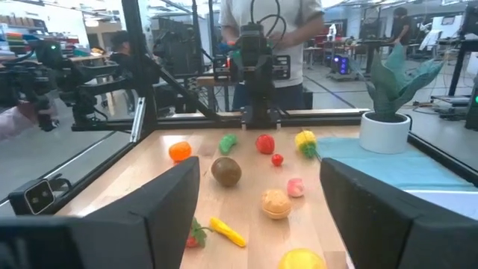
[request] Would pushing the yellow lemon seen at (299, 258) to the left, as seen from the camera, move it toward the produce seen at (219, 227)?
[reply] yes
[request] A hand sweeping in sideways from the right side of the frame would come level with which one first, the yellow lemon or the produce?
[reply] the yellow lemon
